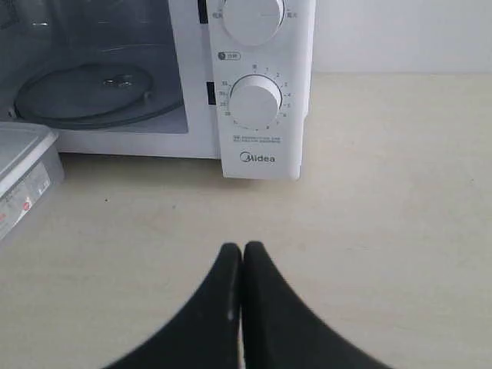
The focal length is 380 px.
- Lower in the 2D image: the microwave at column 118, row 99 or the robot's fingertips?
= the robot's fingertips
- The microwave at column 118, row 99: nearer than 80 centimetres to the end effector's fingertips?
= yes
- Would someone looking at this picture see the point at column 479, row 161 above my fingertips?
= yes
